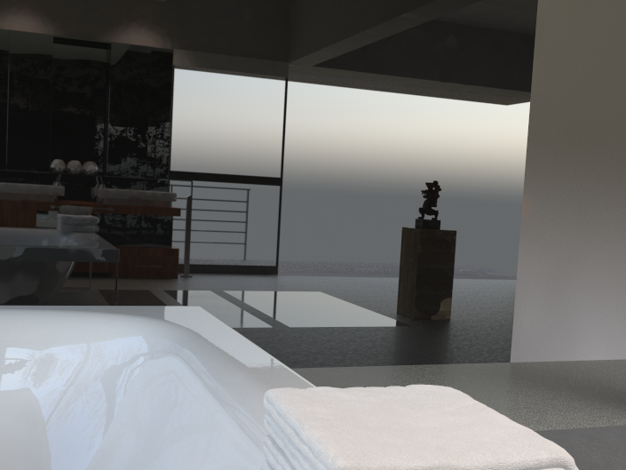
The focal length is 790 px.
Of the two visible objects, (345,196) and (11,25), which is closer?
(11,25)

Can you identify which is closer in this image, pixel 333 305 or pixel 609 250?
pixel 333 305

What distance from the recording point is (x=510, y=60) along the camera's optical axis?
4423 millimetres

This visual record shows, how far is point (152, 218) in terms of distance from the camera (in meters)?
3.79

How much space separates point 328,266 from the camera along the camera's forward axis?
13.5 ft

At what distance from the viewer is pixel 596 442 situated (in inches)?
121

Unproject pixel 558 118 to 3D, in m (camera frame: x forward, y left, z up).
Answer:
(4.56, -1.41, 0.67)

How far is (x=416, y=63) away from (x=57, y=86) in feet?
6.01

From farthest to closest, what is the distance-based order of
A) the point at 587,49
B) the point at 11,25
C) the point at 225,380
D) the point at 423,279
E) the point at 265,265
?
the point at 587,49
the point at 423,279
the point at 265,265
the point at 11,25
the point at 225,380

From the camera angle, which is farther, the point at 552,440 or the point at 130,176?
the point at 130,176

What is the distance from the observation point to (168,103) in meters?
3.78

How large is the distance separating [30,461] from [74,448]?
0.41 ft

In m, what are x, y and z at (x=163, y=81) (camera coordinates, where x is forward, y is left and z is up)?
(3.77, 0.71, 0.73)

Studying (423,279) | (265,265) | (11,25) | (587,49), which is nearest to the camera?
(11,25)

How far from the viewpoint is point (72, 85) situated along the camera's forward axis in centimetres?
362

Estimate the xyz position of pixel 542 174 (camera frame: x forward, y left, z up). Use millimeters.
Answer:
(4551, -1328, 348)

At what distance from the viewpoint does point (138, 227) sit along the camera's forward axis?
3.77m

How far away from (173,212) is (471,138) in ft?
5.58

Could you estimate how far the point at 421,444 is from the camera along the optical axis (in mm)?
881

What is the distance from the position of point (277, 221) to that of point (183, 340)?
190 cm

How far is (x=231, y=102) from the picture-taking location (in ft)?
12.7

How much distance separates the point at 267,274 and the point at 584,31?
234cm

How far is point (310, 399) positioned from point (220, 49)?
3060 mm
